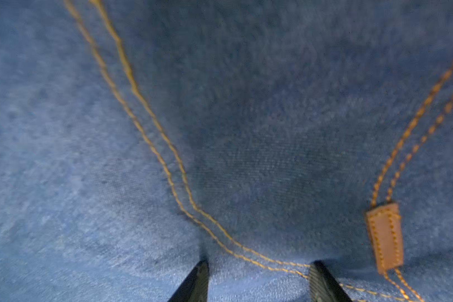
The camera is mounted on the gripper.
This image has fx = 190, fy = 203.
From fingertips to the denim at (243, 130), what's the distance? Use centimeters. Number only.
7
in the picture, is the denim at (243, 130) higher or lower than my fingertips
higher
